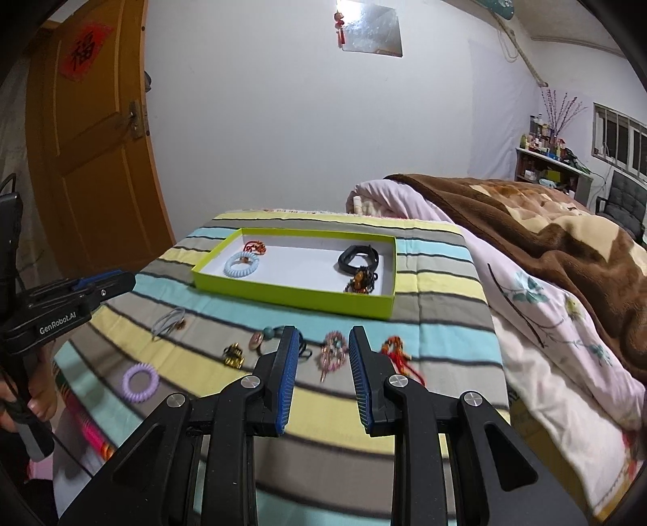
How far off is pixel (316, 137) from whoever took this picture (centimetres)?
~125.8 centimetres

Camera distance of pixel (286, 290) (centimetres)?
~28.8 centimetres

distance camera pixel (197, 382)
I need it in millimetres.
~212 millimetres

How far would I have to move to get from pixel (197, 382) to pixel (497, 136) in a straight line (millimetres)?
~2356 millimetres

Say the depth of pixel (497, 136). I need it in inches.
~57.1 inches

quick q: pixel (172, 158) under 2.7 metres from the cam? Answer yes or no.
yes

